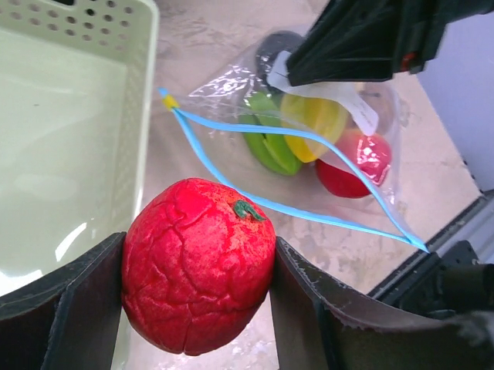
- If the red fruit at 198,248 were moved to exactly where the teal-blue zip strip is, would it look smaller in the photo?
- Yes.
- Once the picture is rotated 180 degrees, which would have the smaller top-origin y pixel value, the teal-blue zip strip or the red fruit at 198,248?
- The red fruit.
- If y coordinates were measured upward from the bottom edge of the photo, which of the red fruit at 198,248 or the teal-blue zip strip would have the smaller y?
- The red fruit.
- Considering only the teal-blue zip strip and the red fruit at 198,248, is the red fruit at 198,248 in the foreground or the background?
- The foreground.
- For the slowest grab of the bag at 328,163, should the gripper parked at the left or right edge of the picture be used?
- Left.
